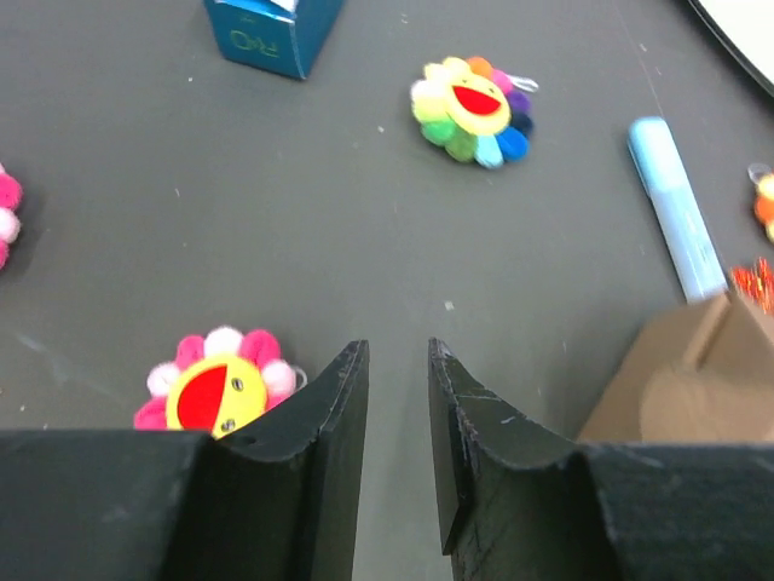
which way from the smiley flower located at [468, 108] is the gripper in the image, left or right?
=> left
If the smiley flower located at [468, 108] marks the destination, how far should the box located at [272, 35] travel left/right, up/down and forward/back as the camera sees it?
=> right by 10.0 cm / down by 2.9 cm / forward by 2.0 cm
